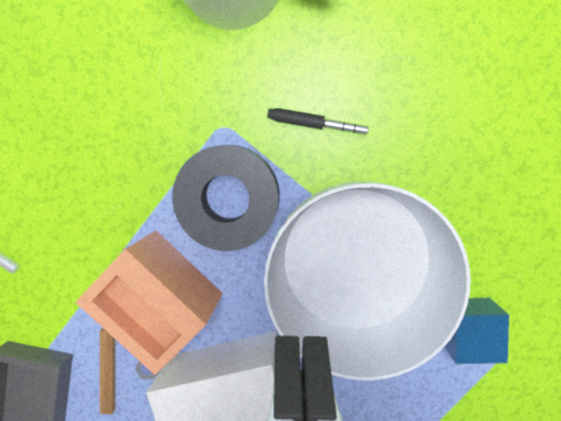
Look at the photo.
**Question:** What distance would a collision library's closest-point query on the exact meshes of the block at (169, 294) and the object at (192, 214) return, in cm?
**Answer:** 2

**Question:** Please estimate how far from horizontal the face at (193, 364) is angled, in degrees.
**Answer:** 90

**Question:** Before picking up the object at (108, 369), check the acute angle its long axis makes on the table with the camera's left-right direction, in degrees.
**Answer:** 87

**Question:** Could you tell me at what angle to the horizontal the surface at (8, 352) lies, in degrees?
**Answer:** 88

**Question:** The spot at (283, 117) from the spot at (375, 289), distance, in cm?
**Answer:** 14

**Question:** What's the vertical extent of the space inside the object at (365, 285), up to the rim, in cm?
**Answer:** 5

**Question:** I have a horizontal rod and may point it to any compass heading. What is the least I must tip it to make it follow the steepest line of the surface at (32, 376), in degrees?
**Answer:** 0

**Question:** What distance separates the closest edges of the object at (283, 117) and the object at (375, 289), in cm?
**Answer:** 3

